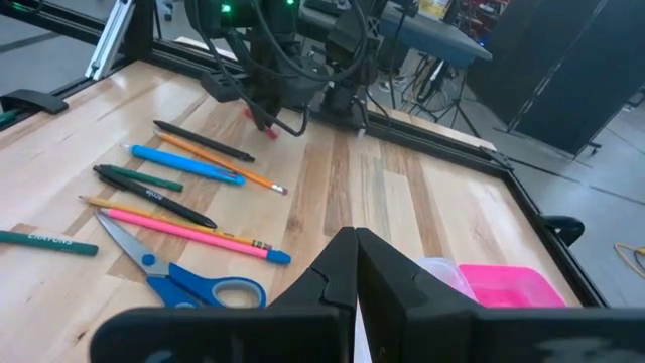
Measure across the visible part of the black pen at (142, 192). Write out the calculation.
Actual size: about 14.3 cm
Edge pixels: (93, 169), (215, 227)
Apparent size = sqrt((215 - 93)^2 + (227 - 169)^2) = 135 px
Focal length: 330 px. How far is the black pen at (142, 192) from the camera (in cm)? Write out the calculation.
Depth = focal length * actual size / apparent size = 330 * 14.3 / 135 = 35.0 cm
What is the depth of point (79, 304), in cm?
24.2
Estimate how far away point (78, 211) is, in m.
0.301
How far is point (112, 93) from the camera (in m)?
0.466
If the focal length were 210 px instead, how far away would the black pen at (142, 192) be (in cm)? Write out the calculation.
Depth = focal length * actual size / apparent size = 210 * 14.3 / 135 = 22.2 cm
